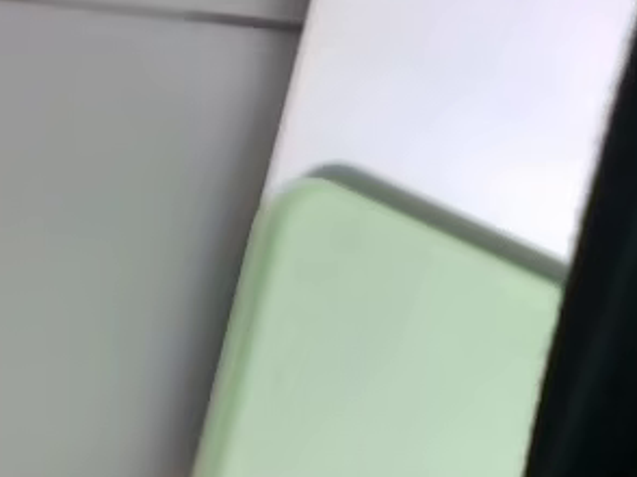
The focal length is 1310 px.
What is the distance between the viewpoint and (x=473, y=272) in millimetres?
547

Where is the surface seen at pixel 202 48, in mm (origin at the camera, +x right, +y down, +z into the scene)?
(-51, -85, 605)

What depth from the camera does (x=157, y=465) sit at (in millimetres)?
685

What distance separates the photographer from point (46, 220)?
1.895 feet

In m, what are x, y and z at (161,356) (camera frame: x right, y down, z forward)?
(-0.077, 0.058, 0.661)

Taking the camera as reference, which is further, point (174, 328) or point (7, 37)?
point (174, 328)

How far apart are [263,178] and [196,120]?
49 mm

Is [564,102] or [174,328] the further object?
[174,328]

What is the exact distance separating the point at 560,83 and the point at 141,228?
0.212 meters

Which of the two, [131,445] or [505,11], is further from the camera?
[131,445]

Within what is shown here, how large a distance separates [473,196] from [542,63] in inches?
2.48

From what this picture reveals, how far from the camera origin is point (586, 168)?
51.5 centimetres

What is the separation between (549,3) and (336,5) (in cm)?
10.7

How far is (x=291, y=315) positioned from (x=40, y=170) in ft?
0.427

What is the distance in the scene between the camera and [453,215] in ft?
1.819

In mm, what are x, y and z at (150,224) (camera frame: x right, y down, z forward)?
(-77, -6, 623)

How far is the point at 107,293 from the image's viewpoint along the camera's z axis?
62.1 centimetres

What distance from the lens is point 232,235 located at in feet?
2.153

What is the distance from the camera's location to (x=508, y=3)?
532mm

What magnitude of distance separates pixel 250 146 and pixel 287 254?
2.37 inches

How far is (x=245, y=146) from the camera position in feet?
2.102
